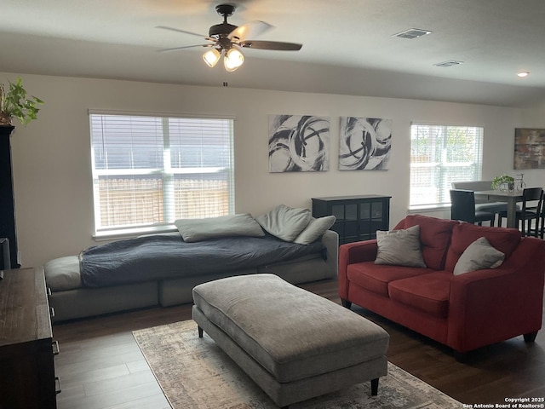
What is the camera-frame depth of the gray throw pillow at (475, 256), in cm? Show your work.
Edges: (454, 266), (504, 257)
Real size across the line of sight ≈ 38.5 cm
Size in pixels = √((504 - 454)² + (266 - 257)²) = 51 px
Focal length ≈ 440 px
Depth = focal length × real size / size in pixels = 440 × 38.5 / 51 = 332.2 cm
